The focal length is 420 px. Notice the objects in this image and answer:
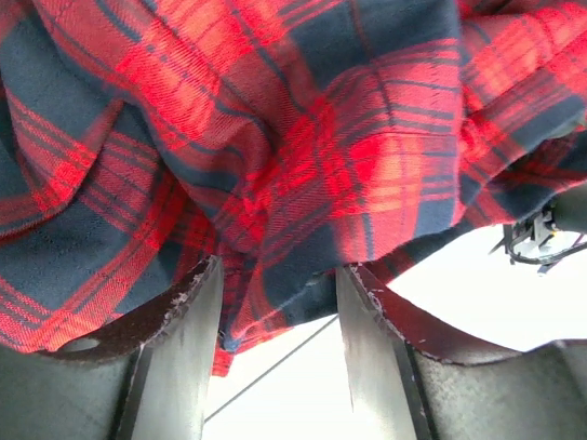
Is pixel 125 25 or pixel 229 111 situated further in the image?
pixel 229 111

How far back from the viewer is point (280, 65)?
152mm

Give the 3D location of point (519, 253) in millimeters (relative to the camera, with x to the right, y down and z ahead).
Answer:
(247, 36, 465)

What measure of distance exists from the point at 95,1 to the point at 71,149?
0.212 feet

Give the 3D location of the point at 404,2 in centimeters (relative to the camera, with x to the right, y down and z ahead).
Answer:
(3.9, -7.6, 14.5)

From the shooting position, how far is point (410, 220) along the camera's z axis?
155 millimetres

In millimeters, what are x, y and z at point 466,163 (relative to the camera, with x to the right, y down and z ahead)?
(106, -35, 259)

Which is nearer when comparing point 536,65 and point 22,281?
point 22,281

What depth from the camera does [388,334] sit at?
79 millimetres

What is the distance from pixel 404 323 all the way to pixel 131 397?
0.172 ft

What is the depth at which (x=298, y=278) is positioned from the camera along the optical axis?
0.154 m

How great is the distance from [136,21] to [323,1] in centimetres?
6.0

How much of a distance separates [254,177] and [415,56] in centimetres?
8.1

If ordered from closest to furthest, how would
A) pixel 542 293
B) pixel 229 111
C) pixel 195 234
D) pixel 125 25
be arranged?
pixel 125 25
pixel 229 111
pixel 195 234
pixel 542 293

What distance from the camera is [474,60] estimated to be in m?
0.228

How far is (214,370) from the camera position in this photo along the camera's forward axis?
0.235m

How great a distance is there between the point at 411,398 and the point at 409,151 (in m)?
0.100

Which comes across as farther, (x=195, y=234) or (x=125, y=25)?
(x=195, y=234)

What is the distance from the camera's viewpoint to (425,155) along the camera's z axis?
152mm

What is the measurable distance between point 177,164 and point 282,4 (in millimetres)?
75

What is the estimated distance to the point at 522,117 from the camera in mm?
248

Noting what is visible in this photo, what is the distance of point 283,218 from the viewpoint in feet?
0.527

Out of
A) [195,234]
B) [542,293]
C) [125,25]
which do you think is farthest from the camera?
[542,293]
